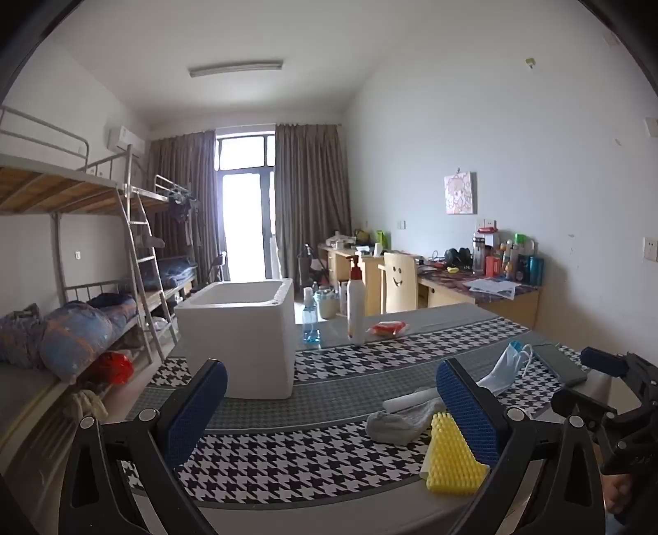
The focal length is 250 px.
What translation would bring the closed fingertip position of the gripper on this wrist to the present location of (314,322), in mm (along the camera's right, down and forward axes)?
(-37, 47, 439)

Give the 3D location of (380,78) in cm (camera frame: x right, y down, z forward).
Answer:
(59.2, -248.0, 222.3)

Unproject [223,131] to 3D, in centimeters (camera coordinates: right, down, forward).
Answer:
(-173.3, -249.3, 324.3)

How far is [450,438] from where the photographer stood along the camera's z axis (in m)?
0.229

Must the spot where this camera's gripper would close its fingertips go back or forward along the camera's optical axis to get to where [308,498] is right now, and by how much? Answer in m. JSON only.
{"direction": "forward", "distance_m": 0.062}

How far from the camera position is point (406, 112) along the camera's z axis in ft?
6.418

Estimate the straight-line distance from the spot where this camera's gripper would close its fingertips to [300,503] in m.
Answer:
0.197

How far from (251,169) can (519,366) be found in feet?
13.642

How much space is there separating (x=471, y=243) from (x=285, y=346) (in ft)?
5.254

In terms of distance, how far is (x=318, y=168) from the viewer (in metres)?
3.722

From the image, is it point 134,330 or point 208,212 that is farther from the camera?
point 208,212

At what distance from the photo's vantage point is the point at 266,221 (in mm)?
3841

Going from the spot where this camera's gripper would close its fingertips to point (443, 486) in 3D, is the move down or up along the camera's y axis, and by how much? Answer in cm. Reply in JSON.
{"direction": "down", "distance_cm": 16.3}

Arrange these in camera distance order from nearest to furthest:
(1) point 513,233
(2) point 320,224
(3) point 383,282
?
(1) point 513,233, (3) point 383,282, (2) point 320,224

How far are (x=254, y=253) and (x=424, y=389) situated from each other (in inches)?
151.95

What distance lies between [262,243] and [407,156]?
260.5 cm

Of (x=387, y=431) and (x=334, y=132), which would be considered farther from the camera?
(x=334, y=132)

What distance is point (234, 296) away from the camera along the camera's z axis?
0.480 metres

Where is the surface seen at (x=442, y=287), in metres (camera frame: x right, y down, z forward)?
(0.502, 0.007, 1.063)

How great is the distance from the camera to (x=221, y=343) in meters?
0.338

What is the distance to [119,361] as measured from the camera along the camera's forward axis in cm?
125.7

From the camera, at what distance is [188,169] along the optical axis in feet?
10.450

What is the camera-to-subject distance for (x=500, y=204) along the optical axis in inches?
47.76

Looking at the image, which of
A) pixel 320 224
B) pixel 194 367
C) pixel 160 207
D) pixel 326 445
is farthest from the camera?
pixel 320 224

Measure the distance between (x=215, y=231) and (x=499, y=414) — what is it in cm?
397.1

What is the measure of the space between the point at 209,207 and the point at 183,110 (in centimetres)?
173.3

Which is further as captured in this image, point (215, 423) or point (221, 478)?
point (215, 423)
